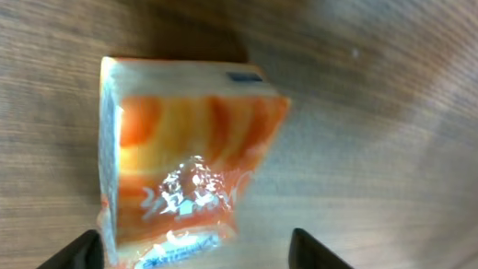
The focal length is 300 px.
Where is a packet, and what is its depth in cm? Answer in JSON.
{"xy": [192, 113], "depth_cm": 7.1}
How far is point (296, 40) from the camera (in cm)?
10.5
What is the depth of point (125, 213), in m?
0.080
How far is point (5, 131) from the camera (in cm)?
9.0
